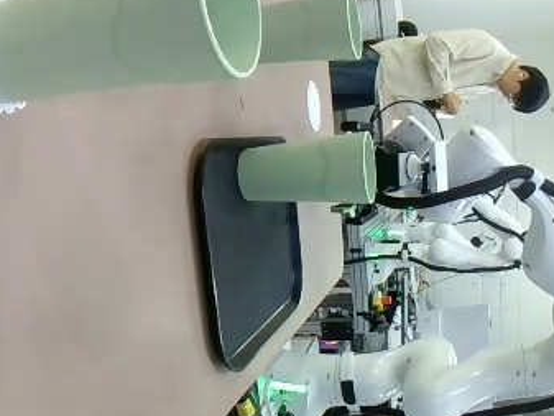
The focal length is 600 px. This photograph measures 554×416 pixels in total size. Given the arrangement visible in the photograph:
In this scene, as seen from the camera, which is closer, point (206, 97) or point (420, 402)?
point (206, 97)

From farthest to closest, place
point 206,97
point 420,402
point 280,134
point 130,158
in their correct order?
point 420,402, point 280,134, point 206,97, point 130,158

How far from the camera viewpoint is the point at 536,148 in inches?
172.05

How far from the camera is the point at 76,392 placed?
1.304ft

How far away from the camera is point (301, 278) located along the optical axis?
93.4 centimetres

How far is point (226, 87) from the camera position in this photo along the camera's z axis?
66.8cm

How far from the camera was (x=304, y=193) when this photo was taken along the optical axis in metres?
0.68

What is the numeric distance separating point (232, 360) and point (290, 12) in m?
0.40

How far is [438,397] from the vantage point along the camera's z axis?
41.54 inches

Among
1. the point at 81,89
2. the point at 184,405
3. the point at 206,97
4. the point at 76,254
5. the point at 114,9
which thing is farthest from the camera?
the point at 206,97

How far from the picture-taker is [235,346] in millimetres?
664

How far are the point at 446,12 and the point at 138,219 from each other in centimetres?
409.4

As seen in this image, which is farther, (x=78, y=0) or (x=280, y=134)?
(x=280, y=134)

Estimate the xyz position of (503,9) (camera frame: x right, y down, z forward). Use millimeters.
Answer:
(1623, -1498, 3987)

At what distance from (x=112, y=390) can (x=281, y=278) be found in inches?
16.32

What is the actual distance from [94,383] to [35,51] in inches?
9.77

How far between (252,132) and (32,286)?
425 millimetres

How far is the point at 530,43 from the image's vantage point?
4.27 metres

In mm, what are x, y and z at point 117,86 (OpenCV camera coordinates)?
(-86, -67, 312)

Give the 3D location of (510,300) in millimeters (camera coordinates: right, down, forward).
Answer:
(1842, 699, 4399)

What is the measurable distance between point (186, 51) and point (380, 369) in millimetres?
990

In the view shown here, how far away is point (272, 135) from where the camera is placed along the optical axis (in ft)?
2.63

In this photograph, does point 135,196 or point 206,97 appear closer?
point 135,196
